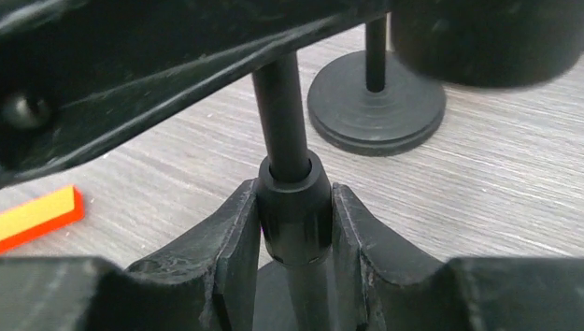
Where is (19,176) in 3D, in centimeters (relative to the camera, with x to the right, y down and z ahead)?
(-4.5, 0.2, 6.8)

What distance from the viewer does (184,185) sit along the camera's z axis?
0.32m

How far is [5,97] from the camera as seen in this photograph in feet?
0.22

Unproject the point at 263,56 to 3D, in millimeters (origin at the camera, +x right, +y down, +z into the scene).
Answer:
(-5, -20, 75)

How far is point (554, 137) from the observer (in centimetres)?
29.5

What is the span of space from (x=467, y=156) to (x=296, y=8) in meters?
0.26

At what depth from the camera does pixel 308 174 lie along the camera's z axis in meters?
0.12

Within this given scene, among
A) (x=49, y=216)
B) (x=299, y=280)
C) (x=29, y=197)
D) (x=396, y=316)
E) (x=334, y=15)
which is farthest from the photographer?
(x=29, y=197)

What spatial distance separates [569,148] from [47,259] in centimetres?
33.9

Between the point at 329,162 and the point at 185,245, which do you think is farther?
the point at 329,162

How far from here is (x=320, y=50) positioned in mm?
396

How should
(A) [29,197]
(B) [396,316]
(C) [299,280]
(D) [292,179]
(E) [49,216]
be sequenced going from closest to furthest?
(B) [396,316], (D) [292,179], (C) [299,280], (E) [49,216], (A) [29,197]

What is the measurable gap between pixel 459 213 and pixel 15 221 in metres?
0.32

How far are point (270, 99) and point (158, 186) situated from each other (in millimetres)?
243

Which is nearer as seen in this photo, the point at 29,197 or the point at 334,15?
the point at 334,15

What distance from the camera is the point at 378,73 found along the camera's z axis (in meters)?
0.31

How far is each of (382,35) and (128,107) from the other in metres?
0.25

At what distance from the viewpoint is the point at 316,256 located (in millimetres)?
137

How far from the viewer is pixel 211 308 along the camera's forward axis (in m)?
0.07

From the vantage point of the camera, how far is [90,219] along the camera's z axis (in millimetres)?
311

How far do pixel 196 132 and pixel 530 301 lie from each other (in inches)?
13.29

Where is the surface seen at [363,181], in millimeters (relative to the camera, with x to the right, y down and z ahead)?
(53, 12, 296)

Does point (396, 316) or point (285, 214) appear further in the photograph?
point (285, 214)
